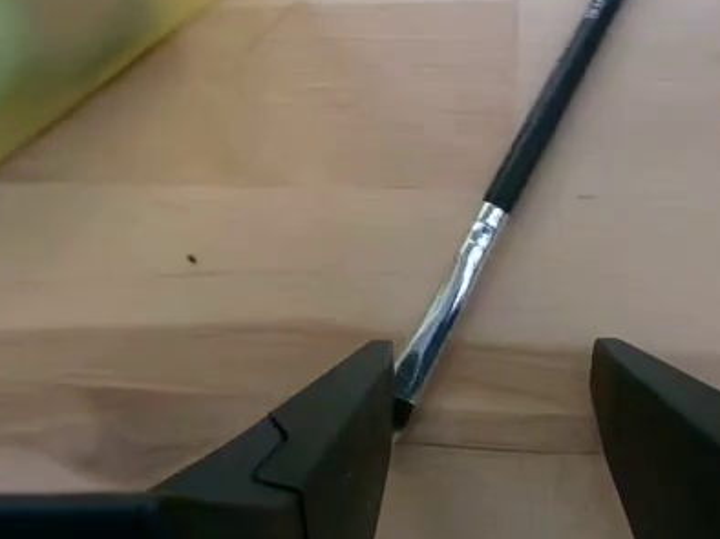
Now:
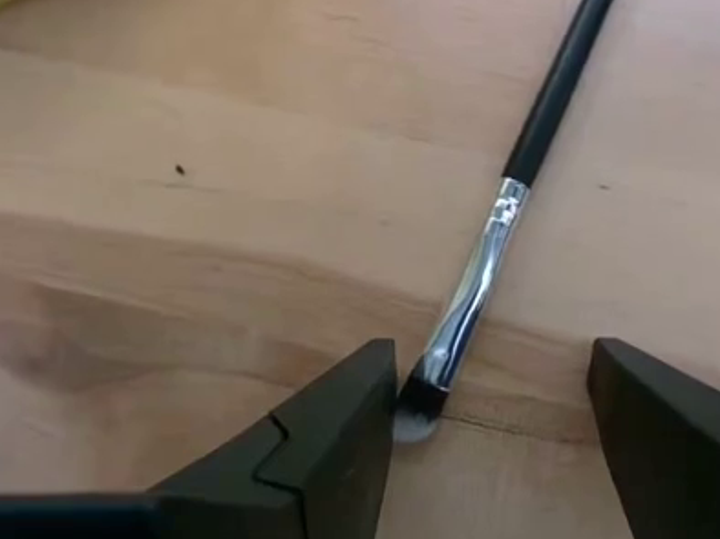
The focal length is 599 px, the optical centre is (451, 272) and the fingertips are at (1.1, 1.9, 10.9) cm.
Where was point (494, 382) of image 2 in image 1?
[510, 405]
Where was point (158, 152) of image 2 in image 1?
[167, 248]
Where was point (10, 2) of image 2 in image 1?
[27, 142]
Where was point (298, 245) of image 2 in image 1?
[304, 308]
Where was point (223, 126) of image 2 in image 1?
[221, 213]
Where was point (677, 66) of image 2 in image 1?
[647, 66]
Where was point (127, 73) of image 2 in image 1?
[132, 182]
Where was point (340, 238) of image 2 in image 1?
[341, 294]
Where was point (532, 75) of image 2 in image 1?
[498, 105]
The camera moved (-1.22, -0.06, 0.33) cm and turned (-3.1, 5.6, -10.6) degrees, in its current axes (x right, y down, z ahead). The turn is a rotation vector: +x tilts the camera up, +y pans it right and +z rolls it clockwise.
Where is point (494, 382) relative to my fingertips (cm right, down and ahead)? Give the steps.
Match in image 1: (510, 405)
Lens distortion: small
With the camera's turn undone = (510, 405) rotated by (3.1, -5.6, 10.6) degrees = (429, 374)
Shift in x = 429 - 494 = -65 px
Pixels from centre = 429 - 451 = -22 px
Depth = (focal length * move right - pixels from centre * move ahead) / shift = (599 * (-1.22) - (-22) * 0.33) / (-65) = (-730.78 - (-7.26)) / (-65) = -723.52 / (-65) = 11.1 cm
Right of the camera = (x - centre x) * depth / focal length = (494 - 451) * 11.1 / 599 = 0.8 cm
Down from the camera = (y - centre y) * depth / focal length = (382 - 272) * 11.1 / 599 = 2.0 cm
From the fingertips = (right, down, depth) - fingertips = (0.8, 2.0, 11.1) - (1.1, 1.9, 10.9) = (-0.3, 0.1, 0.2) cm
Would the fingertips close on that exact spot? yes
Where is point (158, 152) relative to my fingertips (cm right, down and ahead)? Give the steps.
Match in image 1: (167, 248)
Lens distortion: small
With the camera's turn undone = (167, 248) rotated by (3.1, -5.6, 10.6) degrees = (103, 153)
Shift in x = 103 - 158 = -55 px
Pixels from centre = 103 - 451 = -348 px
Depth = (focal length * move right - pixels from centre * move ahead) / shift = (599 * (-1.22) - (-348) * 0.33) / (-55) = (-730.78 - (-114.84)) / (-55) = -615.94 / (-55) = 11.2 cm
Right of the camera = (x - centre x) * depth / focal length = (158 - 451) * 11.2 / 599 = -5.5 cm
Down from the camera = (y - centre y) * depth / focal length = (152 - 272) * 11.2 / 599 = -2.2 cm
From the fingertips = (right, down, depth) - fingertips = (-5.5, -2.2, 11.2) - (1.1, 1.9, 10.9) = (-6.6, -4.1, 0.3) cm
Would the fingertips close on that exact spot? no
